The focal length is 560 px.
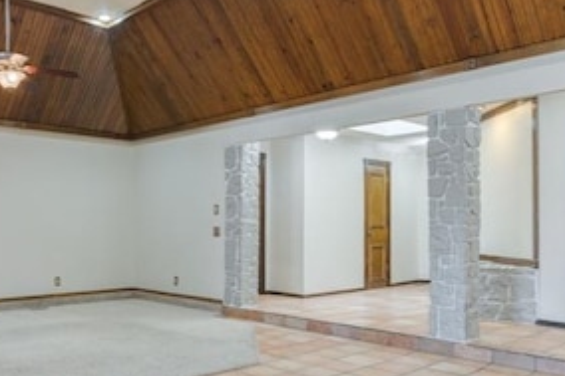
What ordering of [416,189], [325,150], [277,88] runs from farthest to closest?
[416,189] > [325,150] > [277,88]

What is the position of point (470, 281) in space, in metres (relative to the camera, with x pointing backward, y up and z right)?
(-5.66, -0.89, 1.68)

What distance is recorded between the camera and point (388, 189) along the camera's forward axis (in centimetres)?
1051

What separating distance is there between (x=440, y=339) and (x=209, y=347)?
7.17 feet

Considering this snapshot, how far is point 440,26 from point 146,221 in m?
5.14

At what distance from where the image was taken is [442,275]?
575 cm

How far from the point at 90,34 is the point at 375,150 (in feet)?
17.4

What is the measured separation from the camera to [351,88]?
6.37 metres

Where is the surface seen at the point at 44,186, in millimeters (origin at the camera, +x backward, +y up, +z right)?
(-7592, 37, -3456)

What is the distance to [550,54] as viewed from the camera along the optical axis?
209 inches

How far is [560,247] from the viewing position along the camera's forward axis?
22.0 ft

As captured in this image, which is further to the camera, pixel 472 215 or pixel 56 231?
pixel 56 231

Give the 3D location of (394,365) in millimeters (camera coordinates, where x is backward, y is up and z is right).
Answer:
(-5122, -1565, 933)

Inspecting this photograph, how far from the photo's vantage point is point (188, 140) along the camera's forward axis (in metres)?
8.17

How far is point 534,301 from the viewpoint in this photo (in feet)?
22.5

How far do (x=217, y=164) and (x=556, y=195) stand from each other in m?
3.91

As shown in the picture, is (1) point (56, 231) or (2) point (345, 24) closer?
(2) point (345, 24)

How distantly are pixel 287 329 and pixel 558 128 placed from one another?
3.62 m

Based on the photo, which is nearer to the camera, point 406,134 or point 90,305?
point 90,305

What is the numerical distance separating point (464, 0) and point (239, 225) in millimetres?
3618

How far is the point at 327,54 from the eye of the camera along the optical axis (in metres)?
6.15

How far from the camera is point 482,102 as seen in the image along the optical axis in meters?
5.72

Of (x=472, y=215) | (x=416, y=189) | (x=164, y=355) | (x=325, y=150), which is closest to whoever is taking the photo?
(x=164, y=355)
